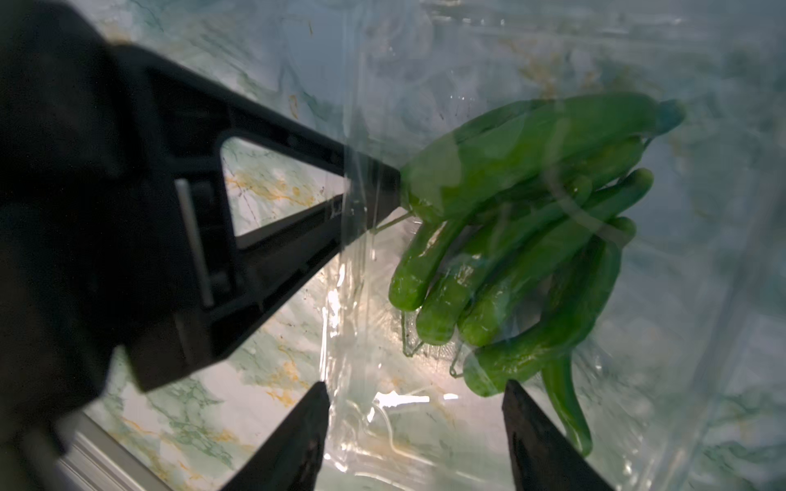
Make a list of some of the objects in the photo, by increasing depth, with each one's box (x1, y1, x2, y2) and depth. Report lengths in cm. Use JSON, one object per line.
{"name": "green chili pepper", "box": [470, 136, 645, 224], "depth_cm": 11.2}
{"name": "green chili pepper", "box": [458, 169, 653, 344], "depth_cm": 11.4}
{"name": "green chili pepper", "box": [416, 176, 592, 345], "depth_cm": 11.6}
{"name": "green chili pepper", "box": [388, 217, 469, 311], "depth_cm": 12.4}
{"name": "green chili pepper", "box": [463, 218, 635, 396], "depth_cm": 12.5}
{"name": "green chili pepper", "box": [542, 354, 593, 457], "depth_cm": 13.0}

